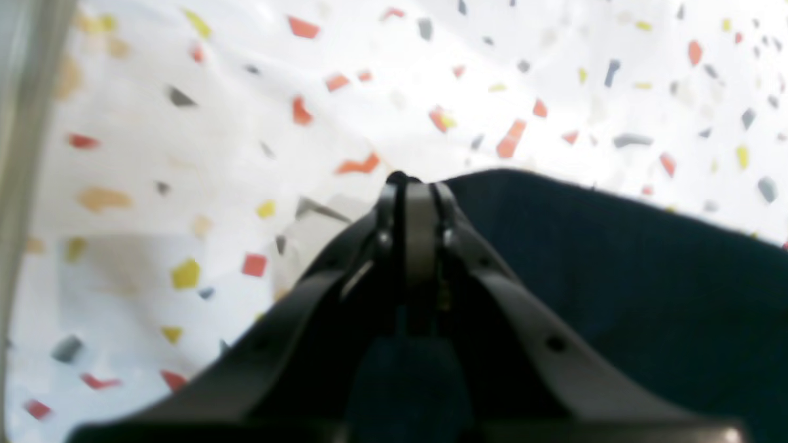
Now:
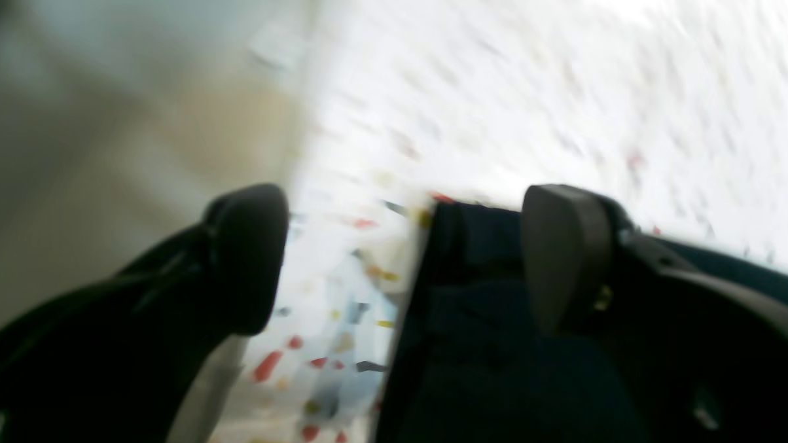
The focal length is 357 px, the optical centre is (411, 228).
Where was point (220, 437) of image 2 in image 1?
out of view
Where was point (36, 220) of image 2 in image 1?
out of view
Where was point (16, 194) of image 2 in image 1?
out of view
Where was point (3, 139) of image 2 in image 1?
out of view
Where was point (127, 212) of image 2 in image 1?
out of view
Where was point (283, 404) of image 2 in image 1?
out of view
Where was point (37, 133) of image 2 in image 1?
out of view
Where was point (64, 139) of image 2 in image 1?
out of view
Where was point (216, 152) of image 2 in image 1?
out of view
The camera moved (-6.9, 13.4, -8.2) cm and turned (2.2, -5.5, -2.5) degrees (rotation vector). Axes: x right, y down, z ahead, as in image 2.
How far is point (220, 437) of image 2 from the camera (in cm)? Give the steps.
Same point in image 1: out of view, so can't triangulate
Depth by eye ≈ 21.3 cm
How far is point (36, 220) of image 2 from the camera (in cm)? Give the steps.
Same point in image 1: out of view, so can't triangulate
Depth by eye ≈ 21.5 cm
